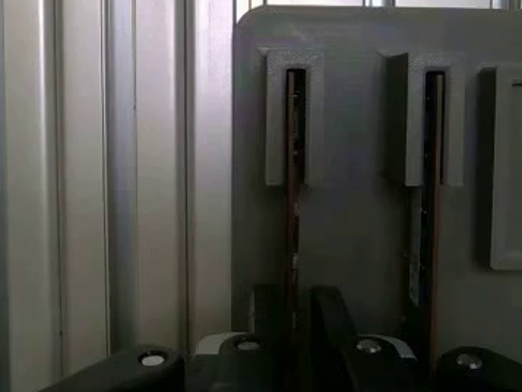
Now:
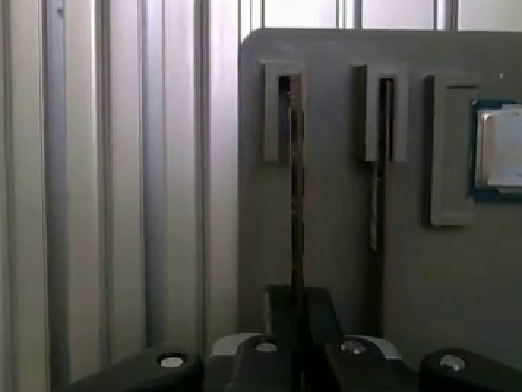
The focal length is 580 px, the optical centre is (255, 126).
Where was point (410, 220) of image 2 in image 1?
[459, 260]
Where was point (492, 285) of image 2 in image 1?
out of view
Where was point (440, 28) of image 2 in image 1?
[498, 5]
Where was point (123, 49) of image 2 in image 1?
[81, 33]
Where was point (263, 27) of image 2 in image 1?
[266, 2]
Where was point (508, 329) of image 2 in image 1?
out of view
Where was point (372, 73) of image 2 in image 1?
[415, 65]
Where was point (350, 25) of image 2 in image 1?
[379, 0]
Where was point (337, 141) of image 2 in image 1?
[363, 155]
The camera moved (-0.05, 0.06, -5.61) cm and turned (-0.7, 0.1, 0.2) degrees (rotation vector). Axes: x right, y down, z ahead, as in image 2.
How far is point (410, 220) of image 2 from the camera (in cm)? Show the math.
In image 1: (459, 260)
Lens distortion: small
With the camera's turn undone = (459, 260) rotated by (0.7, -0.1, -0.2) degrees = (458, 252)
Shift in x = 458 - 410 = 48 px
Pixels from centre = 458 - 255 = 203 px
Depth = (focal length × move right - pixels from centre × move ahead) / shift = (580 × (-0.05) - 203 × (-5.61)) / 48 = (-29 - (-1138.83)) / 48 = 1109.83 / 48 = 23.1 cm
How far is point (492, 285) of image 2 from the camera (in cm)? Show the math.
In image 1: out of view, so can't triangulate
Depth ≈ 23.0 cm
